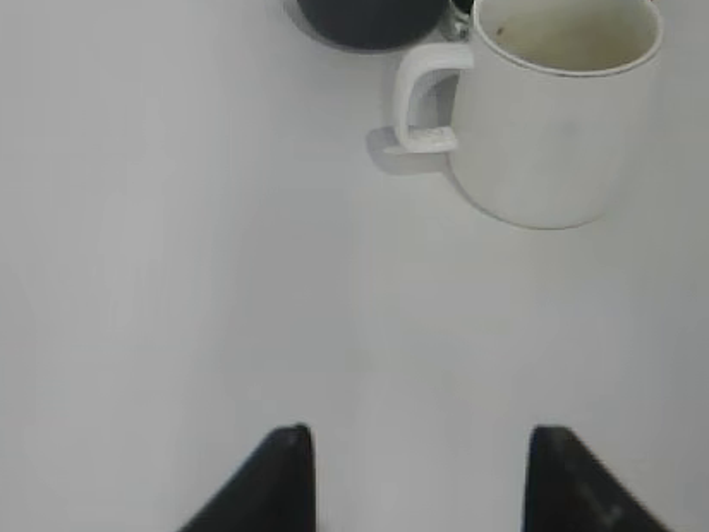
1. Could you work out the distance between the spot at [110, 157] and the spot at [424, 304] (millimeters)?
179 millimeters.
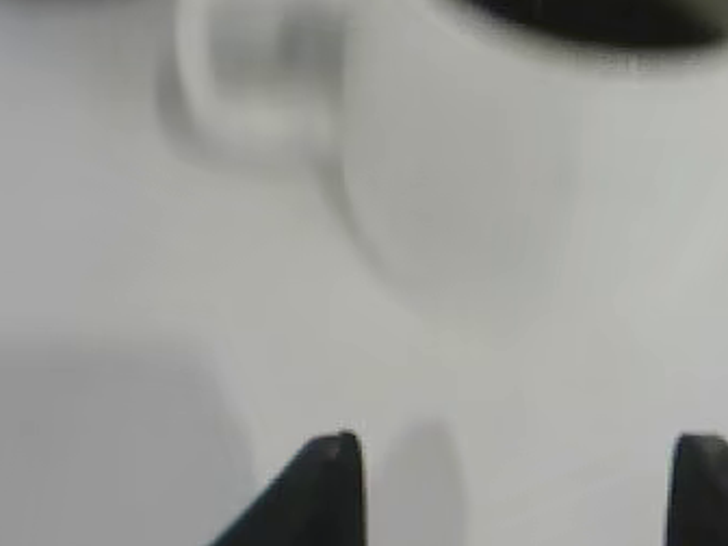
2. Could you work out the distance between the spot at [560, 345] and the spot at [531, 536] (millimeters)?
41 millimeters.
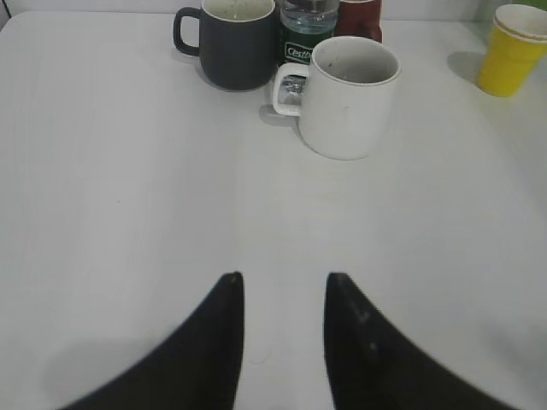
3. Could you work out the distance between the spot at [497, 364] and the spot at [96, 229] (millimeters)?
316 millimeters.
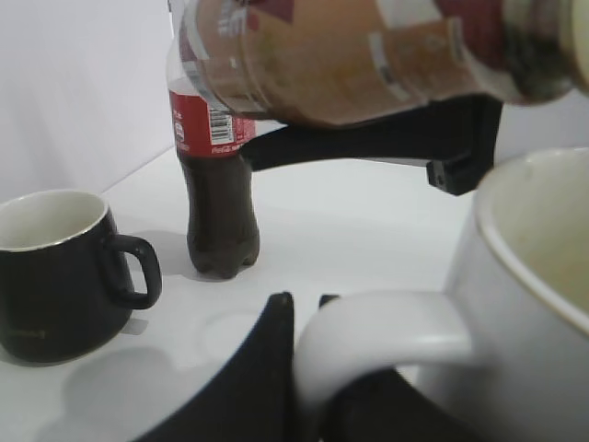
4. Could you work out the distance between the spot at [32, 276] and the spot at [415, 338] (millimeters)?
272 millimeters.
